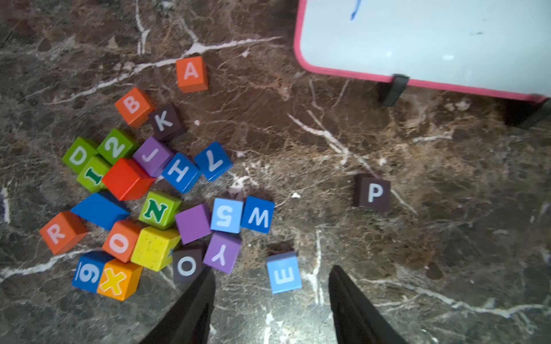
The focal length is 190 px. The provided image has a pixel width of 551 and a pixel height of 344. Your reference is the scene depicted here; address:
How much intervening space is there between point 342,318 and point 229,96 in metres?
0.213

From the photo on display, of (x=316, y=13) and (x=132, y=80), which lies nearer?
(x=316, y=13)

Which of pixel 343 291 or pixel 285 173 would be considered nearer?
pixel 343 291

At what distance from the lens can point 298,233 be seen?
0.682 feet

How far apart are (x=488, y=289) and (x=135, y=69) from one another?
447mm

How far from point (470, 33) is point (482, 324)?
25.9 centimetres

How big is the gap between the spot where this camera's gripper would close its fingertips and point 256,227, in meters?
0.100

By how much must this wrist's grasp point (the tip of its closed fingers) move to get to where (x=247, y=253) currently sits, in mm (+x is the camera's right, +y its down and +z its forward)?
(-25, 36, 112)

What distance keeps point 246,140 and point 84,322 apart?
0.823 feet

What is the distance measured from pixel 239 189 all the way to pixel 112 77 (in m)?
0.198

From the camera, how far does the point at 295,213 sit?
0.689 ft

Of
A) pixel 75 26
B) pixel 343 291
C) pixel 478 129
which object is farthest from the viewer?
pixel 75 26

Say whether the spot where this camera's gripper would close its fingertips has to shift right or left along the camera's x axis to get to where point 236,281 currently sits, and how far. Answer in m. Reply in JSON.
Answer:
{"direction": "left", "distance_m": 0.036}

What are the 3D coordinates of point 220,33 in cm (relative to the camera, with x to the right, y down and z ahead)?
(-6.1, -15.1, 23.3)

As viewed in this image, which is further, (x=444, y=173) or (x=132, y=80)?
(x=132, y=80)

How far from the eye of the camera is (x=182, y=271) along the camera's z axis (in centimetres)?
19.2

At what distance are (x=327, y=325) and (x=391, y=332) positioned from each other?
0.176m

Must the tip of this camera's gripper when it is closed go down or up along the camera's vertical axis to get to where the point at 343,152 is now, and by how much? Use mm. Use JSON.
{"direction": "up", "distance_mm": 66}

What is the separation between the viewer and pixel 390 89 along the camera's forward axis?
0.640 ft

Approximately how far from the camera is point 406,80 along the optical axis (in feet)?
0.616

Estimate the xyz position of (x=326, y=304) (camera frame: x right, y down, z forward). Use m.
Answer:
(0.058, 0.134, 0.200)

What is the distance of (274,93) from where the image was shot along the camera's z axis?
224 mm

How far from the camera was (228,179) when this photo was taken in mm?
215

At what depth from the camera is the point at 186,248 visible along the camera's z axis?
0.201m

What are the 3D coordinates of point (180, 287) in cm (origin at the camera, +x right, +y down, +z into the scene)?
(-9.5, 12.0, 20.5)

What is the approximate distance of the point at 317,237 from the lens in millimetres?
207

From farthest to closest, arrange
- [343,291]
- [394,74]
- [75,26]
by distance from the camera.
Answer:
[75,26] > [394,74] > [343,291]
